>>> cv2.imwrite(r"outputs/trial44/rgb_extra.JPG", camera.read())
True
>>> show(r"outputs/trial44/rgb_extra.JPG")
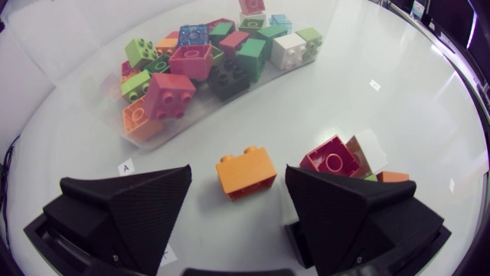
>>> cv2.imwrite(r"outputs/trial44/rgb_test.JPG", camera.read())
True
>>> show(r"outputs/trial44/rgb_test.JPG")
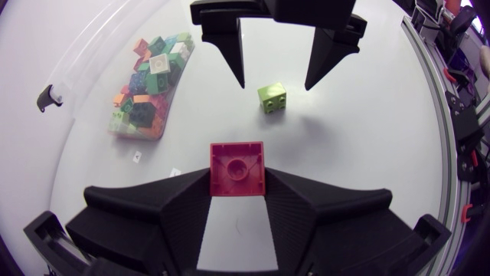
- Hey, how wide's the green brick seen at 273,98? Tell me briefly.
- I'd put it at 34 millimeters.
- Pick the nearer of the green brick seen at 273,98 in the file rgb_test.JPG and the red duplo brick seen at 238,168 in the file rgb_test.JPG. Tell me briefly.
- Closer: the red duplo brick
